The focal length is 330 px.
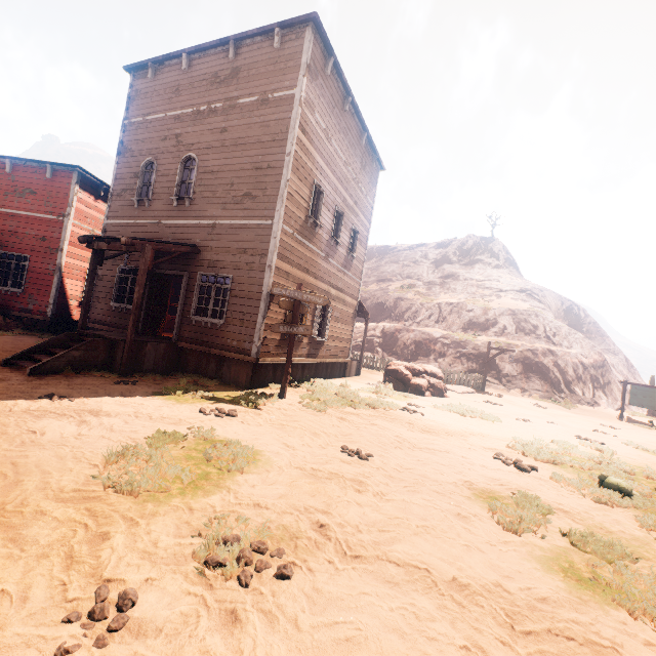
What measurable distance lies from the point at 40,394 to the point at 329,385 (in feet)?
26.3

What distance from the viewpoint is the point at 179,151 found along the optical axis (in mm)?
11531

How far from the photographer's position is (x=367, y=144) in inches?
593

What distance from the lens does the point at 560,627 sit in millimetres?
2625

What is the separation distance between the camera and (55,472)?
3.72 m

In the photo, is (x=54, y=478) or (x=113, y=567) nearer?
(x=113, y=567)

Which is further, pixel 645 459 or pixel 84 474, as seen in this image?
pixel 645 459

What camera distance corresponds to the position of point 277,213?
9.61 metres

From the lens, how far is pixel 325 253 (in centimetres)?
1270

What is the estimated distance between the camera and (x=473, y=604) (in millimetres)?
2758

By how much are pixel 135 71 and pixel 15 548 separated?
16525 millimetres

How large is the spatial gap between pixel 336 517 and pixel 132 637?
217 centimetres

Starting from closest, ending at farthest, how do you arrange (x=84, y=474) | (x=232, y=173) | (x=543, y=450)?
(x=84, y=474)
(x=543, y=450)
(x=232, y=173)

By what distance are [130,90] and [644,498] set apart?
19564 millimetres

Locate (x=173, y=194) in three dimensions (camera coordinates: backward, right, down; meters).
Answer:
(-11.38, -5.35, -4.64)

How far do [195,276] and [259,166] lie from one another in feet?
13.1

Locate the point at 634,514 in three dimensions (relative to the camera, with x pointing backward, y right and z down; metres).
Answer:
(-5.30, 4.96, 3.00)

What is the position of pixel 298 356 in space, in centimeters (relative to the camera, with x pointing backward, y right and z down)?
(-1186, -106, 102)

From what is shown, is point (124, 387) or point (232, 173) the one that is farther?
point (232, 173)

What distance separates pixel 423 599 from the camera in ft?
8.89

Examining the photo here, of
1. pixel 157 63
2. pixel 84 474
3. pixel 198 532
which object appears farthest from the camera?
pixel 157 63

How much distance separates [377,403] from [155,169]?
11349 millimetres

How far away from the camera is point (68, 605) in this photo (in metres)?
2.13
